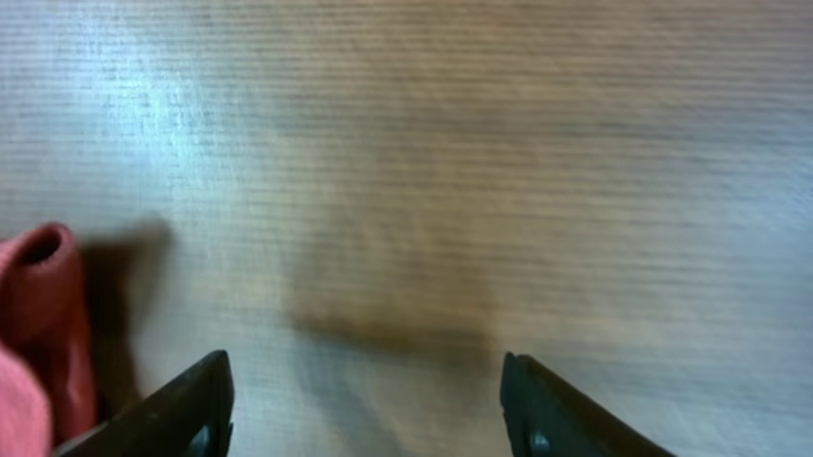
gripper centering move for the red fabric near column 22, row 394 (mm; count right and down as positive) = -85, +12
